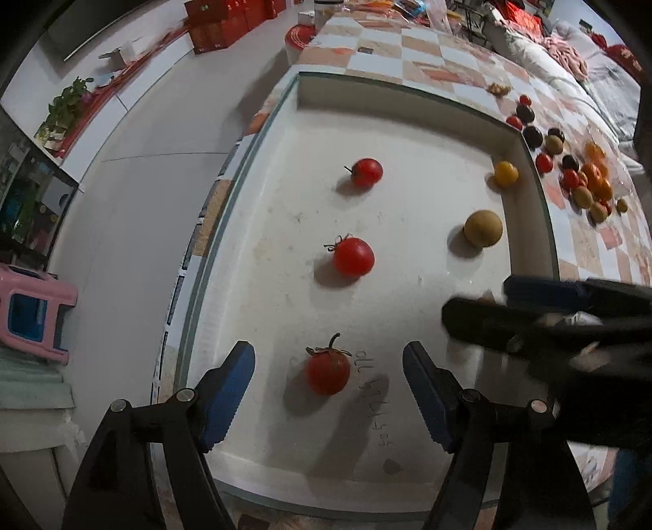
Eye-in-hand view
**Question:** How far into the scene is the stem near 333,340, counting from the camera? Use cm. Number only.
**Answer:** 13.4

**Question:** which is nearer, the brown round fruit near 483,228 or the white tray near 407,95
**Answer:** brown round fruit

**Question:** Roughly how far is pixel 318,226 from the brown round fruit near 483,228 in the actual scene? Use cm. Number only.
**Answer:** 10.4

